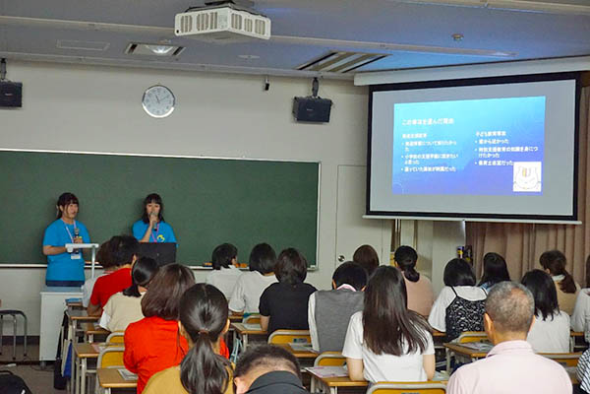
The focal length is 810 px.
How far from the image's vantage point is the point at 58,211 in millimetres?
8570

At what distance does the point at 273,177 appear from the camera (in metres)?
9.51

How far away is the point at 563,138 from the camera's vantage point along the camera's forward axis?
7.93m

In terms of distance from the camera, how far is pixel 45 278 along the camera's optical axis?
868 cm

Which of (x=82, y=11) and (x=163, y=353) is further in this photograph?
(x=82, y=11)

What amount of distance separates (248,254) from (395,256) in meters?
3.07

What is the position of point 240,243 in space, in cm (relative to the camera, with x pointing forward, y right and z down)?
(939, -63, 54)

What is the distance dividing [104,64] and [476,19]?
4.33 m

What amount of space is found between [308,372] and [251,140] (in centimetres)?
546

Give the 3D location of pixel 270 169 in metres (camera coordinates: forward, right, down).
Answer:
(9.49, -0.28, -0.32)

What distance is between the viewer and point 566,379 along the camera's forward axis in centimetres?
264

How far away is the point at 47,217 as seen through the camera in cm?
877

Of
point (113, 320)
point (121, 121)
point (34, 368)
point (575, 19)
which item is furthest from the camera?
point (121, 121)

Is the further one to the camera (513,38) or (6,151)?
(6,151)

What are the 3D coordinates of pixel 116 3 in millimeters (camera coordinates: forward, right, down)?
(6172, -1362, -1474)

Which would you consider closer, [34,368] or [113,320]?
[113,320]

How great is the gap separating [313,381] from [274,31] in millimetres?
3604

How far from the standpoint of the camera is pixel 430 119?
8750mm

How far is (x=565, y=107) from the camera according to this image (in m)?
7.93

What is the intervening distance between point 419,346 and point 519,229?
5.05 meters

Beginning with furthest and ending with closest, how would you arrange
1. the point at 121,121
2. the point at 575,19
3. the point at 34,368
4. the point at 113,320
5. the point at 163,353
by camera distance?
the point at 121,121 → the point at 34,368 → the point at 575,19 → the point at 113,320 → the point at 163,353

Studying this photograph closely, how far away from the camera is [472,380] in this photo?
2.49 meters

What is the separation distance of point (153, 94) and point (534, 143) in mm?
4176
